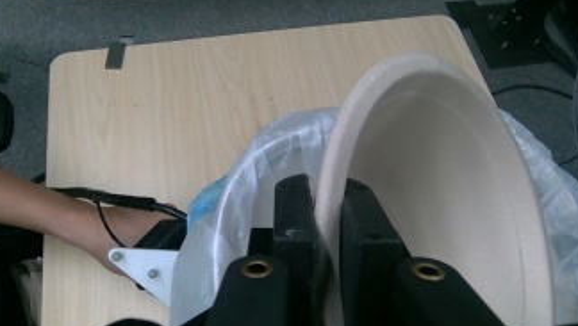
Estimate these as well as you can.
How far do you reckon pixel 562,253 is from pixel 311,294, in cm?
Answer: around 20.3 cm
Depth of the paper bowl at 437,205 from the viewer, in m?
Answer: around 0.192 m
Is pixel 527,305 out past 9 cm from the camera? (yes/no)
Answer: yes
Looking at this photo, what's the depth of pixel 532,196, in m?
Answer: around 0.183 m
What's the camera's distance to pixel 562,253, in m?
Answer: around 0.215 m
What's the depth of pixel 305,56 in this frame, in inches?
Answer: around 22.2 in
